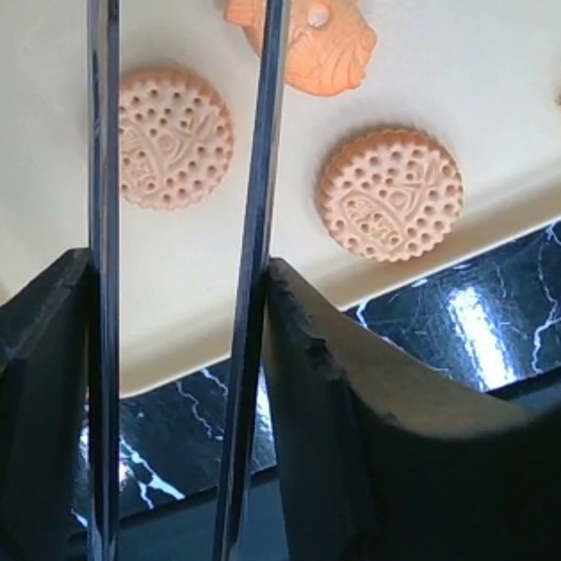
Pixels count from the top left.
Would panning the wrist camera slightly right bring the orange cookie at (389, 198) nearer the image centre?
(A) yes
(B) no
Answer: (A) yes
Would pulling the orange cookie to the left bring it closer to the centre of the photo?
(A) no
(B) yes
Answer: (B) yes
